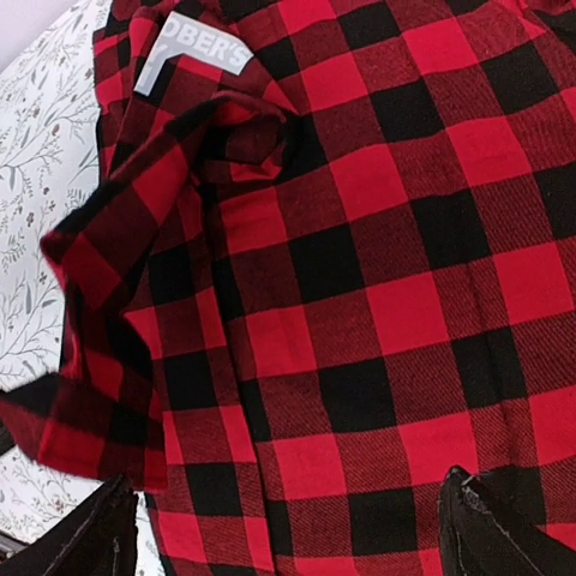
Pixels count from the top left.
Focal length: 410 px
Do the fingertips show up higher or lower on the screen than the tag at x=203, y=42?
Lower
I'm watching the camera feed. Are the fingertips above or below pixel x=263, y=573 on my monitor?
Above
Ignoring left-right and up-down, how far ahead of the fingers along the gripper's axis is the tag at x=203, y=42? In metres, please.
0.258 metres
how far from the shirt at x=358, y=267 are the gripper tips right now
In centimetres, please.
16.1 centimetres
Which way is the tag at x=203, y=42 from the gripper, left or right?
Left
